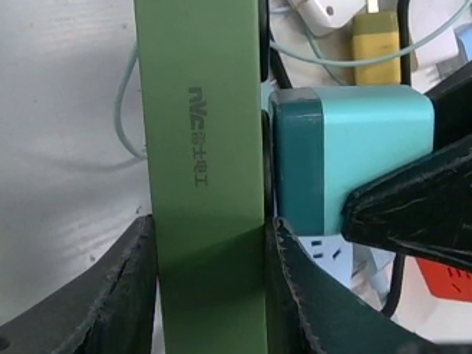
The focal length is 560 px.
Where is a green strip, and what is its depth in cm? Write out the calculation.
Pixel: (195, 69)
Endpoints: (145, 128), (260, 123)
Apparent span = √((260 − 145)² + (128 − 123)²) = 115 px
Actual span ≈ 2.7 cm
Distance = focal length × actual span / apparent span = 560 × 2.7 / 115 = 13.1 cm
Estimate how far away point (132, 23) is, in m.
0.27
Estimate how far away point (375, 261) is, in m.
0.34
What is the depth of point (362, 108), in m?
0.15
